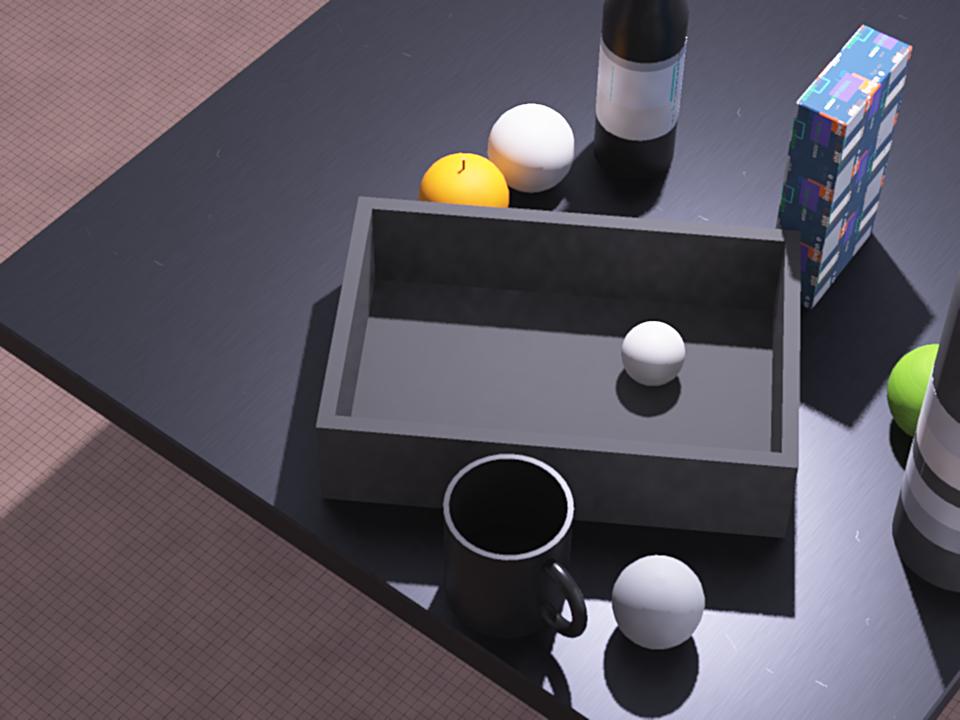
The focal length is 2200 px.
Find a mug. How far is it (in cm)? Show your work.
Position in the image: (507, 524)
Opposite edges: (516, 455), (516, 636)
Apparent size = 636 - 455 = 181 px
Real size ~ 11.3 cm
Distance = focal length * real size / apparent size = 2200 * 11.3 / 181 = 137.3 cm
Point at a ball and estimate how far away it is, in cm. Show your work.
Position in the image: (657, 602)
Opposite edges: (658, 556), (658, 648)
Apparent size = 648 - 556 = 92 px
Real size ~ 5.5 cm
Distance = focal length * real size / apparent size = 2200 * 5.5 / 92 = 131.5 cm
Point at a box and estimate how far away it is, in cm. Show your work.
Position in the image: (841, 156)
Opposite edges: (804, 305), (864, 26)
Apparent size = sqrt((864 - 804)**2 + (305 - 26)**2) = 285 px
Real size ~ 20.0 cm
Distance = focal length * real size / apparent size = 2200 * 20.0 / 285 = 154.4 cm
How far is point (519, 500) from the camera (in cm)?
137.8
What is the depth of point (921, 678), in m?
1.348
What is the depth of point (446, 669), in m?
2.052
